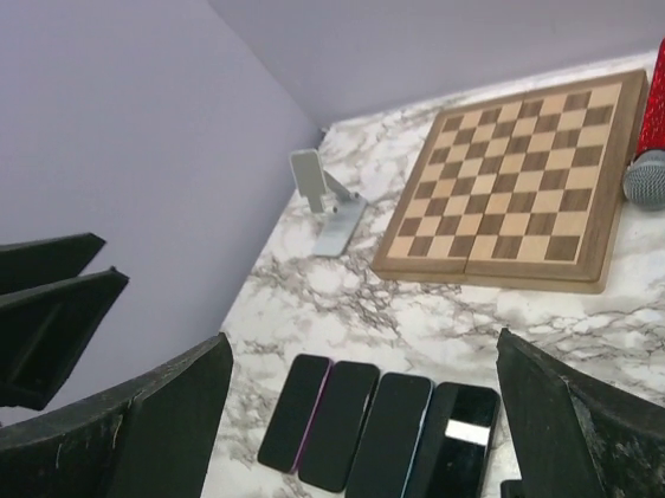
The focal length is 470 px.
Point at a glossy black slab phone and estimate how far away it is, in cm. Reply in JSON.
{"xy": [279, 452], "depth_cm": 56.1}
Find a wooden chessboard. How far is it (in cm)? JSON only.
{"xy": [511, 201], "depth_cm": 53.9}
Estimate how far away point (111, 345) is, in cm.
69.7
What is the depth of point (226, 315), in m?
0.84
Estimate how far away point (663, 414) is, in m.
0.08
